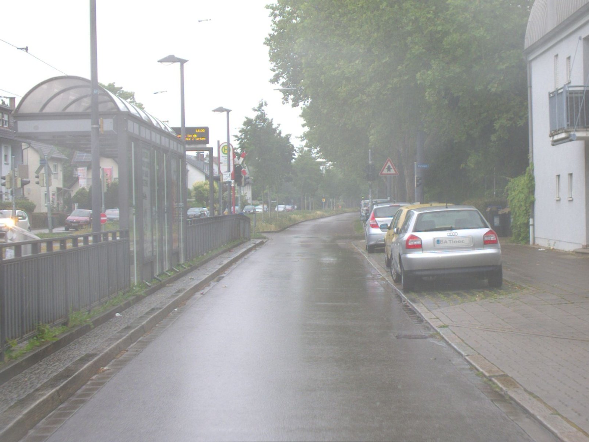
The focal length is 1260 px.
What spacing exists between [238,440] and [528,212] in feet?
105

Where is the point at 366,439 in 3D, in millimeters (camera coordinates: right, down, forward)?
(468, 1414, 8205)

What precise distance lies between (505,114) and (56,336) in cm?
3108

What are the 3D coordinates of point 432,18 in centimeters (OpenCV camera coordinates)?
(450, -657, 4109)

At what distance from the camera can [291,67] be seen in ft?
238

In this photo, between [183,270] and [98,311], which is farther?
[183,270]

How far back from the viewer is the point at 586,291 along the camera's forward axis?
19.2m

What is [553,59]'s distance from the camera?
35476 mm

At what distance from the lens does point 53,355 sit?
449 inches

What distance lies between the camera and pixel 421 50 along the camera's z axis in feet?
135

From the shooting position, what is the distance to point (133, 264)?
56.3 ft

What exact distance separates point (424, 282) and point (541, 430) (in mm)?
12618

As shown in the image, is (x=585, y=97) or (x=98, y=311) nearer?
(x=98, y=311)

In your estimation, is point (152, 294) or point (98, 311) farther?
point (152, 294)

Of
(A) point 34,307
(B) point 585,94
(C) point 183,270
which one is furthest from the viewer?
(B) point 585,94

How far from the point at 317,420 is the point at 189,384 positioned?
83.8 inches

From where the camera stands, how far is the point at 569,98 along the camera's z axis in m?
28.7

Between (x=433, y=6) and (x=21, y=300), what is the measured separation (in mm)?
33508

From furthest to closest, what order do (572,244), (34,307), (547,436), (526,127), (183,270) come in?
(526,127) → (572,244) → (183,270) → (34,307) → (547,436)

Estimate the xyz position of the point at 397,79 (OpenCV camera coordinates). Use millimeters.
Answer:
(3592, -4884, 43931)

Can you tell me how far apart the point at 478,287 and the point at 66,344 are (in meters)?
11.7

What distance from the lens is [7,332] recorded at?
1012cm

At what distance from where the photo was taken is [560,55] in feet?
112
